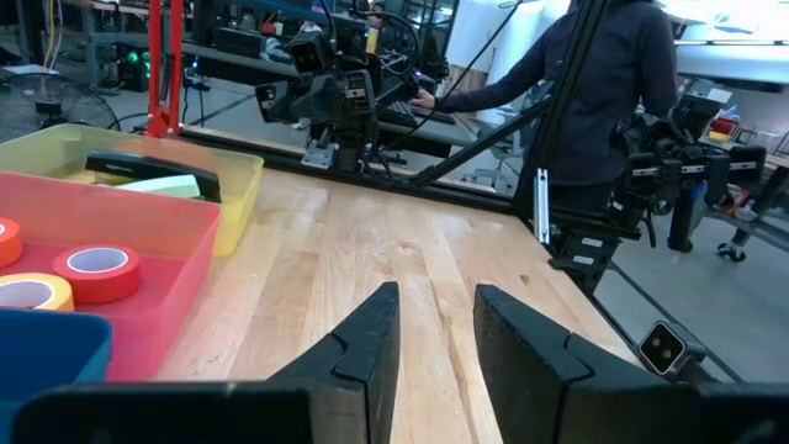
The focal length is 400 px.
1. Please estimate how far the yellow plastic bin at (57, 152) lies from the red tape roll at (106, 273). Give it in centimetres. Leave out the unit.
28.1
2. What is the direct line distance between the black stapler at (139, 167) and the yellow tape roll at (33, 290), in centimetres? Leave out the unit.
18.8
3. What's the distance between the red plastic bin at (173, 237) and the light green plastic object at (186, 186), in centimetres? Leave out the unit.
8.5
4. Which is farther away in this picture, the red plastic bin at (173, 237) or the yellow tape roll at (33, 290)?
red plastic bin
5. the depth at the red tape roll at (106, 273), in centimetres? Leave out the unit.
33.5
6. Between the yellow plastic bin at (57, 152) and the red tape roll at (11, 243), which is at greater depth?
yellow plastic bin
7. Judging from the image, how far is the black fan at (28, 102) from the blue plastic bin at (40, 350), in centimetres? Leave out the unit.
308.1
